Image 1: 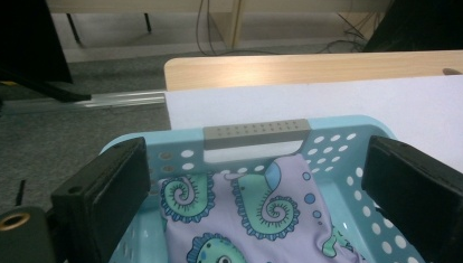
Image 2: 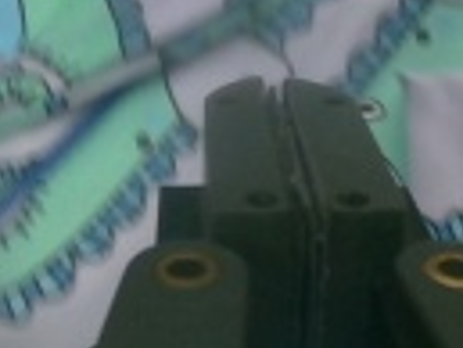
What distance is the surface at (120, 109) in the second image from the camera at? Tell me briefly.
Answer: Somewhere near 0.151 m.
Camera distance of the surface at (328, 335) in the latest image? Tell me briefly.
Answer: Close to 0.081 m.
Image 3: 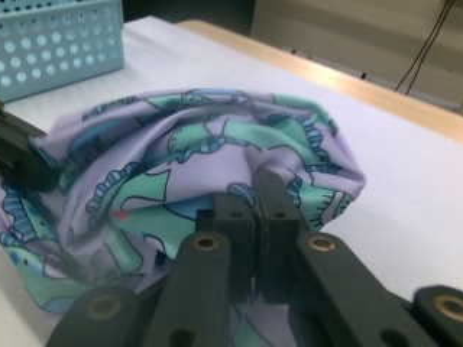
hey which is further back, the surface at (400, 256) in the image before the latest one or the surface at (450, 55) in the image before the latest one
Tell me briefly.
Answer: I'd go with the surface at (450, 55) in the image before the latest one.
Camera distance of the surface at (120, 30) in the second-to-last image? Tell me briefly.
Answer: It's 0.152 m away.
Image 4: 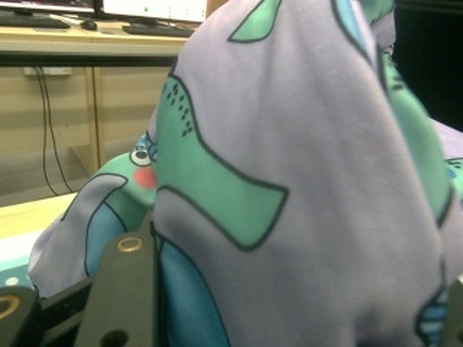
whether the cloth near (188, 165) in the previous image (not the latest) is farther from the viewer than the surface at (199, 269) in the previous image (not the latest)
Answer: yes
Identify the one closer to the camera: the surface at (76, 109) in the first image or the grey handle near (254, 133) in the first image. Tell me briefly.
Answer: The grey handle near (254, 133) in the first image is closer to the camera.
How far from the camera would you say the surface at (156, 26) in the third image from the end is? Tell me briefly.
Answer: Looks like 0.150 m.
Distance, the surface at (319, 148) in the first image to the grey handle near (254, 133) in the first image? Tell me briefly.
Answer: About 0.066 m, straight-line.
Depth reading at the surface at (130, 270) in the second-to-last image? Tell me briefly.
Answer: Estimated at 0.108 m.
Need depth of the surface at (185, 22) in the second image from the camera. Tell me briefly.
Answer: Close to 0.150 m.
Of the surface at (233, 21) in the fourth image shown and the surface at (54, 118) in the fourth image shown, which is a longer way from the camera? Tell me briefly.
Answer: the surface at (54, 118) in the fourth image shown
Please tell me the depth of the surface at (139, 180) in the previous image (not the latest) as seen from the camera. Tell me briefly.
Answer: The surface at (139, 180) in the previous image (not the latest) sits about 0.099 m away.
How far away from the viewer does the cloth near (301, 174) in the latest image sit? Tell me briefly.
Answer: Close to 0.063 m.
